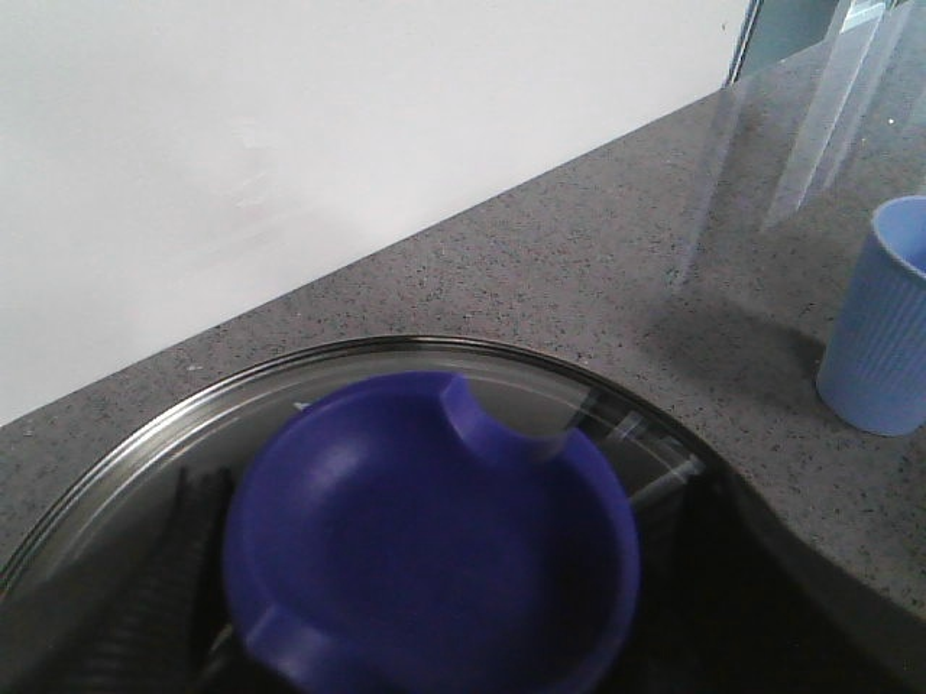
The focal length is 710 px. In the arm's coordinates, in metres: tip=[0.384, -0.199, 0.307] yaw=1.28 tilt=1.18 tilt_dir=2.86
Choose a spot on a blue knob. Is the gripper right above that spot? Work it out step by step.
Blue knob: at (434, 535)
Spot straight below the gripper: (461, 521)
Offset right in the picture ≈ -0.005 m
Offset up in the picture ≈ -0.002 m
Picture right, in the arm's axes = (cos(yaw), sin(yaw)) = (cos(1.28), sin(1.28)) = (0.287, 0.958)
Picture up, in the arm's axes = (-sin(yaw), cos(yaw)) = (-0.958, 0.287)
Move = offset right · picture right + offset up · picture up = -0.005 · (0.287, 0.958) + (-0.002) · (-0.958, 0.287) = (0.000, -0.005) m
Goal = tip + move = (0.384, -0.199) + (0.000, -0.005) = (0.384, -0.204) m
Length of the move = √(0.000² + (-0.005)²) = 0.005 m
Lined up (within 0.02 m)? 0.005 < 0.02, so yes
